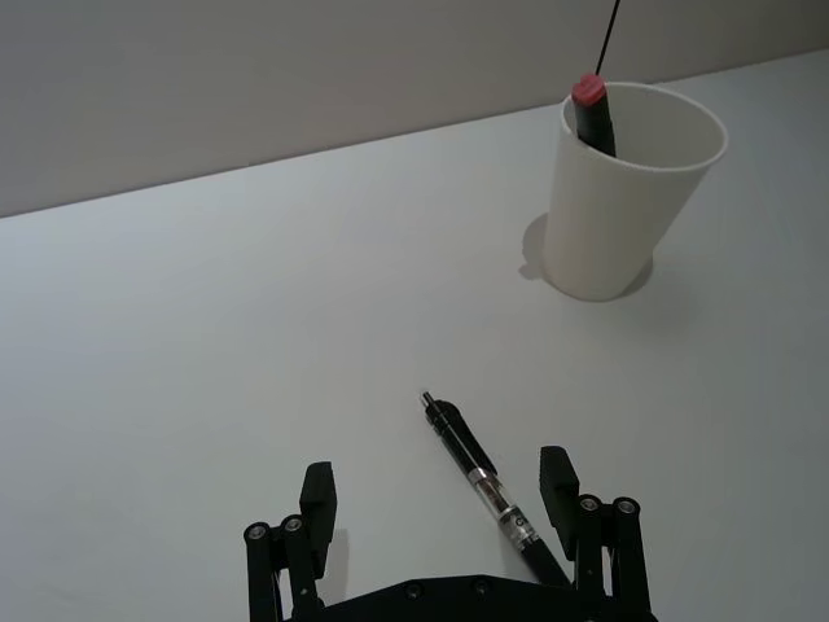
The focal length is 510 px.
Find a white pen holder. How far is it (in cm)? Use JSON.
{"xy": [630, 196], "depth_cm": 26.2}
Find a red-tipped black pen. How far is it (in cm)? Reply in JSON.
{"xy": [597, 113], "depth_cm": 24.1}
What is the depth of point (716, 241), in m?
0.39
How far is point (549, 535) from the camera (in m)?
0.25
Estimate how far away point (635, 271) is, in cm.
32.3
